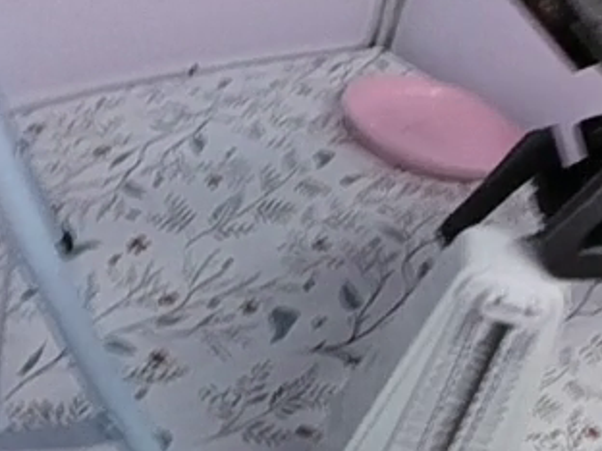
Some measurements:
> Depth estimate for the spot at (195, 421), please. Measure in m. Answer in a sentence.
The estimated depth of the spot at (195, 421) from the camera is 0.367 metres.
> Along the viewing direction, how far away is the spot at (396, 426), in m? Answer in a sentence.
The z-distance from the camera to the spot at (396, 426) is 0.235 metres.
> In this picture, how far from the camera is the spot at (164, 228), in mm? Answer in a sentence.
Along the camera's viewing axis, the spot at (164, 228) is 501 millimetres out.
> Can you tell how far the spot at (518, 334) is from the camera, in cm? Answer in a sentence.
From where the picture was taken, the spot at (518, 334) is about 20.5 centimetres away.
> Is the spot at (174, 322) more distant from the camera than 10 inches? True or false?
true
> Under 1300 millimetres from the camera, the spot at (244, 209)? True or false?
true
